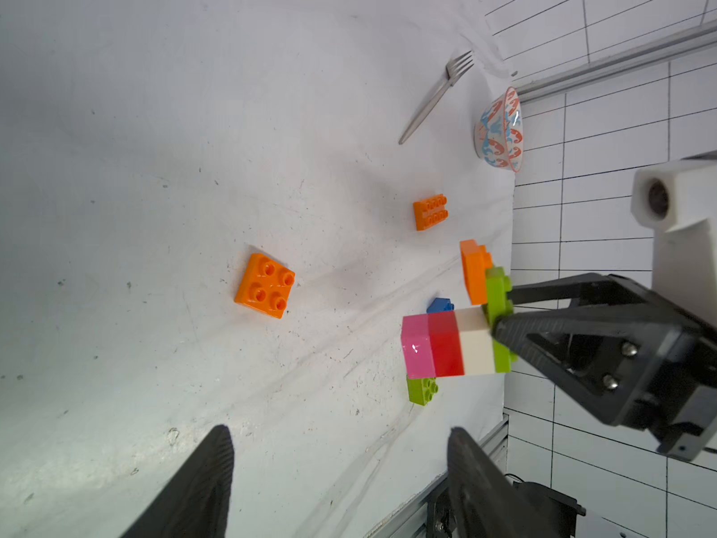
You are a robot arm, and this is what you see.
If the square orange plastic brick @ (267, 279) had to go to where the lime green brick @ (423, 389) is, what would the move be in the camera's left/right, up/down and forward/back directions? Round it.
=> 14 cm right, 12 cm down, 14 cm forward
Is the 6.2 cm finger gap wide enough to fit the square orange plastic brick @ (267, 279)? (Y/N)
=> Y
